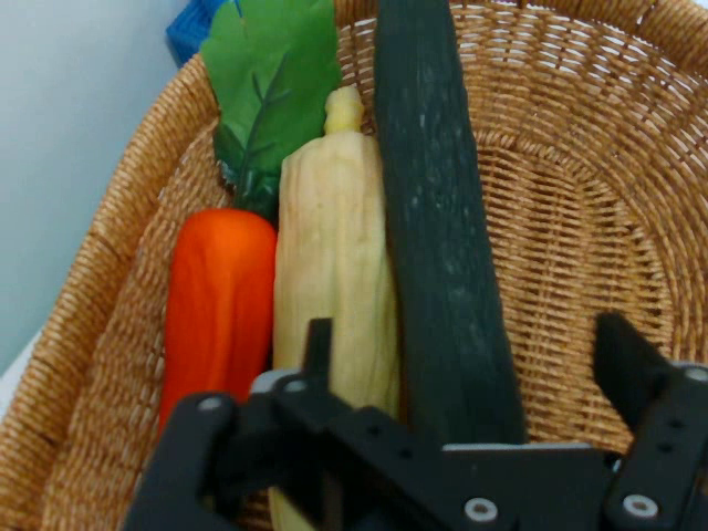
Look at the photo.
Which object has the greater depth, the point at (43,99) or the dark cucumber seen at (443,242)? the point at (43,99)
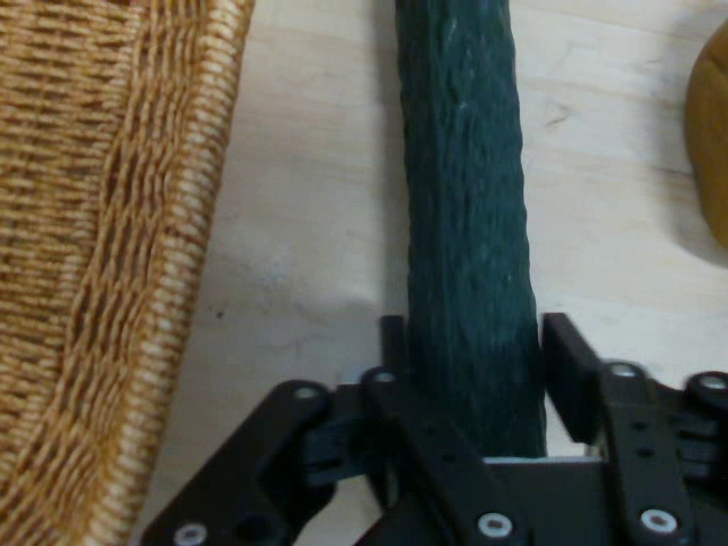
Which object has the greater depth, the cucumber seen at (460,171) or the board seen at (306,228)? the board
